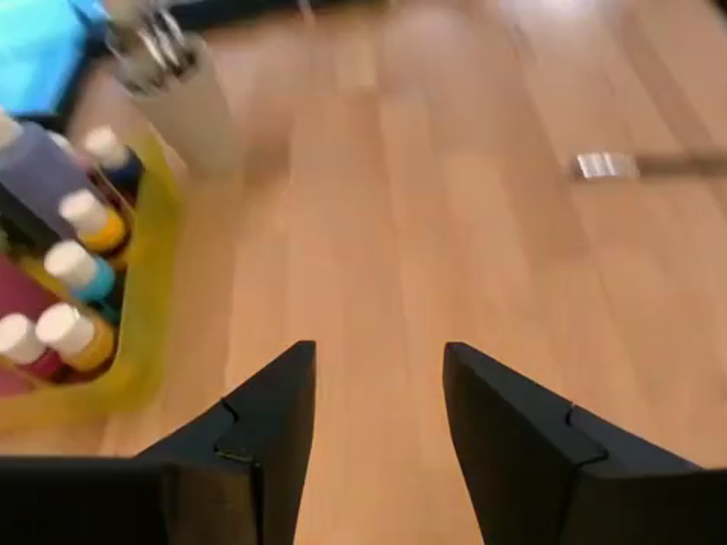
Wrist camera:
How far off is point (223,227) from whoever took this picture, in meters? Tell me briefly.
Looking through the camera, point (223,227) is about 0.449 m away.
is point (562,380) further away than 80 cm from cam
nope
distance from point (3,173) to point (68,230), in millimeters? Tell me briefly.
The vector from point (3,173) to point (68,230) has a length of 68 mm.
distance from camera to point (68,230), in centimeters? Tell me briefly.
Along the camera's viewing axis, point (68,230) is 39.2 cm out.
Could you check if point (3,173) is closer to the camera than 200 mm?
nope
